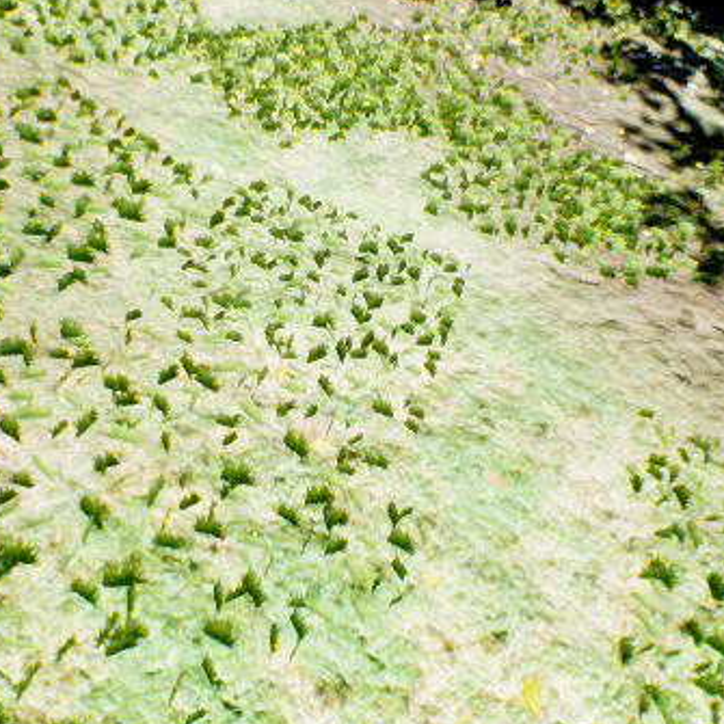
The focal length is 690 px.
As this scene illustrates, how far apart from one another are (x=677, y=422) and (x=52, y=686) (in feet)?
9.39

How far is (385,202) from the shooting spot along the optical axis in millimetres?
4107

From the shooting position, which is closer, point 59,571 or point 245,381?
point 59,571

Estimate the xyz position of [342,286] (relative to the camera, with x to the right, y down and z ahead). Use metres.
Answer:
(-0.10, -0.39, 3.45)

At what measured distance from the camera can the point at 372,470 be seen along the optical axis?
2758 mm

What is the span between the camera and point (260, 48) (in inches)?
191

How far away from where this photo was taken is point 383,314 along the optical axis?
134 inches

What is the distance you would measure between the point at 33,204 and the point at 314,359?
150 cm

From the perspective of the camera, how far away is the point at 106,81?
162 inches

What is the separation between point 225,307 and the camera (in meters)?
3.11

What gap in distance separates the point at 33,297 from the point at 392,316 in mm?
1621

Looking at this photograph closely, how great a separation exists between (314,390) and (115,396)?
806 mm

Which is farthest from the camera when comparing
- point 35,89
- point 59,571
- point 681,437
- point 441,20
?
point 441,20

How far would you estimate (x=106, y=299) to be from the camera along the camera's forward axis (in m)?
2.94

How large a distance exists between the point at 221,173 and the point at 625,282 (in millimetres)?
2418

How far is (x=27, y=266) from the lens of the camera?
9.60ft

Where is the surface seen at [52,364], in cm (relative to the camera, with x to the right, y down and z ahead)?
(-118, 0, 263)

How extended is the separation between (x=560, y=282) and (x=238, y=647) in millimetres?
2679

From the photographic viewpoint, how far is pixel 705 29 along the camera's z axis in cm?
888

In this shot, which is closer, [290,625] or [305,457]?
[290,625]

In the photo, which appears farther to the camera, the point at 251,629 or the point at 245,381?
the point at 245,381

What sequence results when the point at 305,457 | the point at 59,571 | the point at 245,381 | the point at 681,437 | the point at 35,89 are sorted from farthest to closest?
the point at 35,89
the point at 681,437
the point at 245,381
the point at 305,457
the point at 59,571

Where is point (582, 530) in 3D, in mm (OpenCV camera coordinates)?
(880, 655, 2881)
